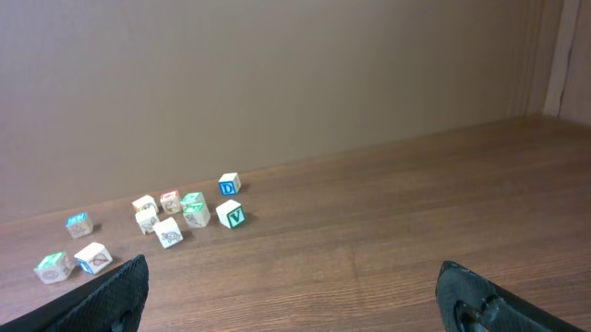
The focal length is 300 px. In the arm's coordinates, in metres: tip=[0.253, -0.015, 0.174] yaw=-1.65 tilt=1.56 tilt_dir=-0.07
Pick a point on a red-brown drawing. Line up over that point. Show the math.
Red-brown drawing: pixel (171, 236)
Going straight down, the gripper lands: below the picture
Error right in the picture ~ -0.219 m
Error up in the picture ~ 0.283 m
Picture right, in the arm's axes = (cos(yaw), sin(yaw)) = (cos(-1.65), sin(-1.65)) = (-0.079, -0.997)
Picture up, in the arm's axes = (-sin(yaw), cos(yaw)) = (0.997, -0.079)
Move = error right * picture right + error up * picture up = -0.219 * (-0.079, -0.997) + 0.283 * (0.997, -0.079) = (0.299, 0.196) m
Goal = tip + move = (0.253, -0.015) + (0.299, 0.196) = (0.552, 0.181) m
Length of the move = sqrt(0.299**2 + 0.196**2) = 0.358 m
Lined up before moving (within 0.02 m)? 0.358 >= 0.02, so no
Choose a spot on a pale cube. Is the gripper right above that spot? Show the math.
Pale cube: pixel (93, 257)
Going straight down, the gripper lands: below the picture
Error right in the picture ~ -0.318 m
Error up in the picture ~ 0.247 m
Picture right, in the arm's axes = (cos(yaw), sin(yaw)) = (cos(-1.65), sin(-1.65)) = (-0.079, -0.997)
Picture up, in the arm's axes = (-sin(yaw), cos(yaw)) = (0.997, -0.079)
Move = error right * picture right + error up * picture up = -0.318 * (-0.079, -0.997) + 0.247 * (0.997, -0.079) = (0.271, 0.298) m
Goal = tip + move = (0.253, -0.015) + (0.271, 0.298) = (0.524, 0.283) m
Length of the move = sqrt(0.271**2 + 0.298**2) = 0.403 m
Lined up (within 0.02 m)? 0.403 >= 0.02, so no
